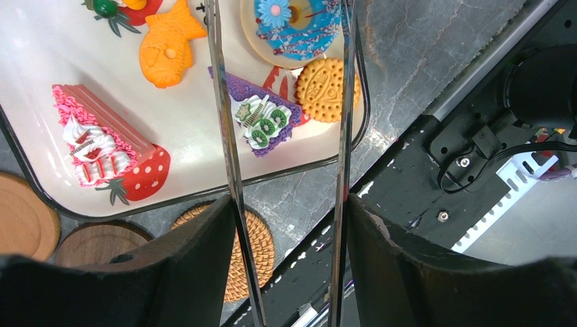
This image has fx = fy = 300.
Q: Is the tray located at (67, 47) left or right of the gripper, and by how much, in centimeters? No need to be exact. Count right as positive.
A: -16
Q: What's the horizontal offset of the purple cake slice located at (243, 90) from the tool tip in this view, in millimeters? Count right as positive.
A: -31
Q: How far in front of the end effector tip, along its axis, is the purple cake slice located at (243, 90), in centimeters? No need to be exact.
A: 9
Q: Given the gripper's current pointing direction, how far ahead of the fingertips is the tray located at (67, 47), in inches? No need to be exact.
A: 5
